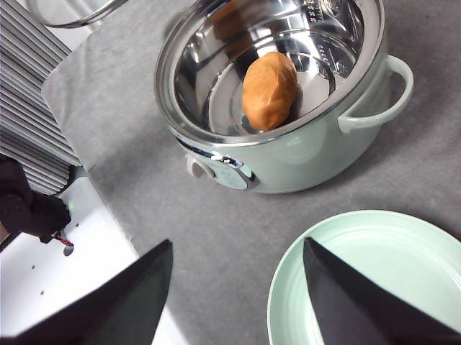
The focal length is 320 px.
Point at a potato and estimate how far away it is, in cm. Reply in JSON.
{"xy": [271, 80], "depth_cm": 34.5}
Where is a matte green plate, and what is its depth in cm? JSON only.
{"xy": [404, 253], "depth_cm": 31.6}
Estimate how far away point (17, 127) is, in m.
1.381
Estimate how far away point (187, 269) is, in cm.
40.4
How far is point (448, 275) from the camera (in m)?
0.294
